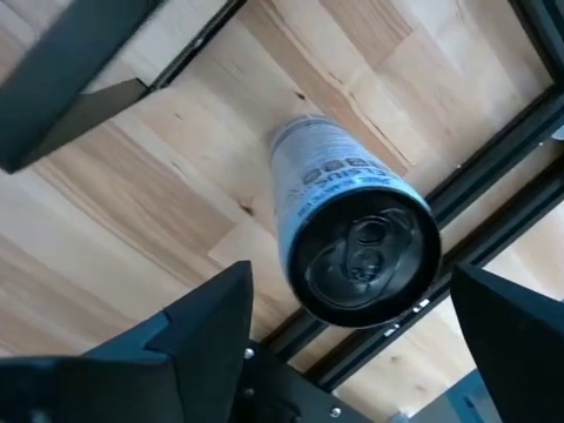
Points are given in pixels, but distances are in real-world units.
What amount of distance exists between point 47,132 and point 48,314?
27.0cm

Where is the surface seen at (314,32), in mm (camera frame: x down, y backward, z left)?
(-114, -242, -21)

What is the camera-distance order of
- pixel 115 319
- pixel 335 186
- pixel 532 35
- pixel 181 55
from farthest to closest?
pixel 115 319, pixel 532 35, pixel 181 55, pixel 335 186

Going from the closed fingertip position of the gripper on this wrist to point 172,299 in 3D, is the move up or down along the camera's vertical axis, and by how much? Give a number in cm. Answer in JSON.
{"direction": "down", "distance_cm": 4.9}

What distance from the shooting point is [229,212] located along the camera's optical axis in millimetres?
284

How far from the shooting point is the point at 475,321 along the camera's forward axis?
3.42 inches

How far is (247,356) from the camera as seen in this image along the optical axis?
305mm

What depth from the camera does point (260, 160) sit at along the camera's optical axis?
27.1cm

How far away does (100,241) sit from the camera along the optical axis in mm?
286

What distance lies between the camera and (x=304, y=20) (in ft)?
0.783

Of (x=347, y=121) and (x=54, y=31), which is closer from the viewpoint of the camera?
(x=54, y=31)

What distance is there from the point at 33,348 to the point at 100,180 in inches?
5.97

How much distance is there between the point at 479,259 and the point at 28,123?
0.305 metres

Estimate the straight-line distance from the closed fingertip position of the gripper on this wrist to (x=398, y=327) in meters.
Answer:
0.233

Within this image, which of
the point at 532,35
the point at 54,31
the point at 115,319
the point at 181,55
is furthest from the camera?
the point at 115,319

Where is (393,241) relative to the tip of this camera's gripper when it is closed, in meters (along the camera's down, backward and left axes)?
(-0.008, -0.022, -0.015)

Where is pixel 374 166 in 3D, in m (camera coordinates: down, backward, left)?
(-0.017, -0.138, -0.034)

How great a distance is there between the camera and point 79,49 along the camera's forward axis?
77 mm

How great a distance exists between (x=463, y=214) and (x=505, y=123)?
76 mm

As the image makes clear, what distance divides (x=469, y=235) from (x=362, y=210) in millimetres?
221

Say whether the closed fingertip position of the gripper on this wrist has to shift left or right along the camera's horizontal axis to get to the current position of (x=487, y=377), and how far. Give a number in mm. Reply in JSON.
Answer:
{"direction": "right", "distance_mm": 24}

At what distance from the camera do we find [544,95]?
0.262 meters

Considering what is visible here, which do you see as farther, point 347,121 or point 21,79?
point 347,121

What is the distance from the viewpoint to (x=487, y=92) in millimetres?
260

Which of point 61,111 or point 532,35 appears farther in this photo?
point 532,35

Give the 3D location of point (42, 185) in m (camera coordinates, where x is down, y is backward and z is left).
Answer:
(-0.017, -0.269, 0.156)

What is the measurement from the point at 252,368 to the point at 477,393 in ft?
4.784
